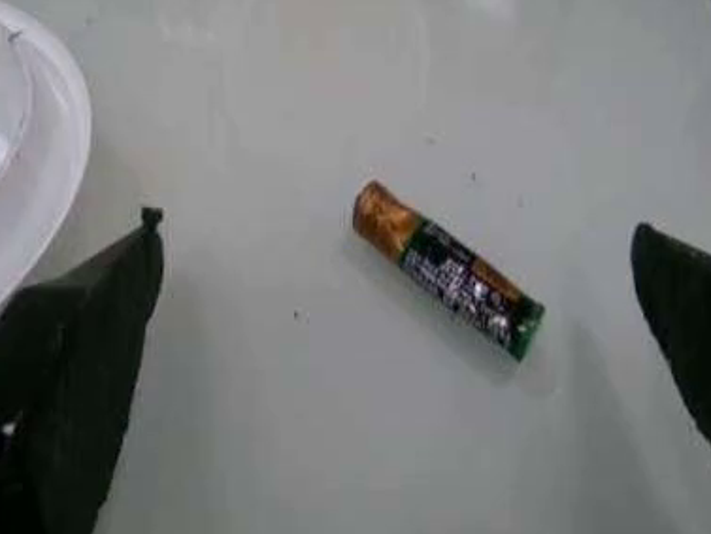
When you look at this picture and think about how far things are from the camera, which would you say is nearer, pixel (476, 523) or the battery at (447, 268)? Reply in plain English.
Depth-wise, of pixel (476, 523) and the battery at (447, 268), the nearer is pixel (476, 523).
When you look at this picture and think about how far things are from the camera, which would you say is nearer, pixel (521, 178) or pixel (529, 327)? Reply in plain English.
Depth-wise, of pixel (521, 178) and pixel (529, 327), the nearer is pixel (529, 327).
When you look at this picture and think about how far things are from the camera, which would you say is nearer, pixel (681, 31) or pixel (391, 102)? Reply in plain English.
Depth-wise, of pixel (681, 31) and pixel (391, 102), the nearer is pixel (391, 102).
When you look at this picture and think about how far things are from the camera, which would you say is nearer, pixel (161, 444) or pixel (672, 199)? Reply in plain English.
Depth-wise, of pixel (161, 444) and pixel (672, 199), the nearer is pixel (161, 444).
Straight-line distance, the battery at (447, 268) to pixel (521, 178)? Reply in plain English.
A string stretched from the battery at (447, 268) to pixel (521, 178) would measure 4.5 centimeters.
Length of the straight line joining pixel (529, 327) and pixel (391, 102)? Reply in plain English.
distance from pixel (529, 327) to pixel (391, 102) is roughly 7.2 centimeters
